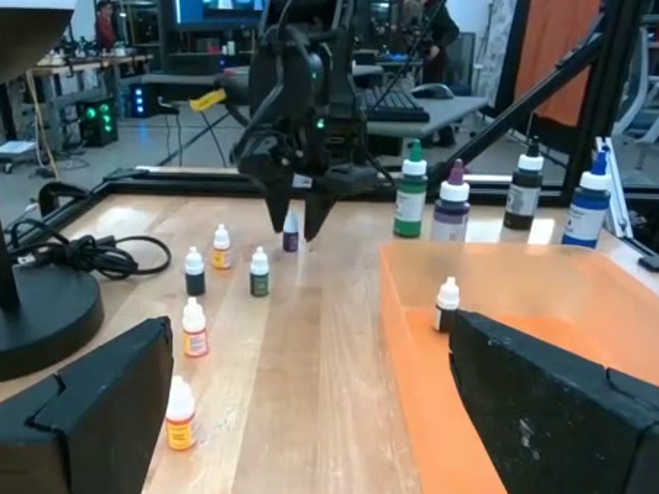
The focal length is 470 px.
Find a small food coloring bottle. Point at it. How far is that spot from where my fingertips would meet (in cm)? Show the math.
Where the fingertips would meet: at (307, 325), depth ≈ 11.0 cm
Small food coloring bottle: at (180, 408), depth ≈ 28.6 cm
Ahead = object depth - fingertip depth = 28.6 - 11.0 = 17.6 cm
Right of the fingertips ≈ -6.1 cm
Down from the fingertips ≈ 8.1 cm
Total distance = √(ahead² + right² + down²) = √(17.6² + (-6.1)² + 8.1²) = 20.3 cm
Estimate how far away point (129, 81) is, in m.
4.20
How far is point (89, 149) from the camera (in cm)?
395.1
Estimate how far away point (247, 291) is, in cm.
48.0
